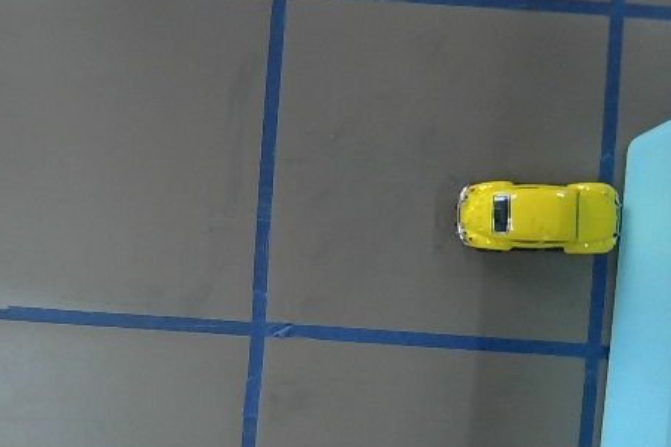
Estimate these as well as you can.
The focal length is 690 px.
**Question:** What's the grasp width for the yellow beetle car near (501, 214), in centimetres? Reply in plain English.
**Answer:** A gripper closing on the yellow beetle car near (501, 214) needs an opening of about 4.3 centimetres.

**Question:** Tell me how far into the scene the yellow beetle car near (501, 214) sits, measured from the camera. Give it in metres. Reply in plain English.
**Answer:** In camera coordinates, the yellow beetle car near (501, 214) has a depth of 0.457 metres.

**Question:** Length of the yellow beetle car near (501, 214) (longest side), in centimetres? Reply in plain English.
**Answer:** The overall length of the yellow beetle car near (501, 214) works out to 10.9 centimetres.

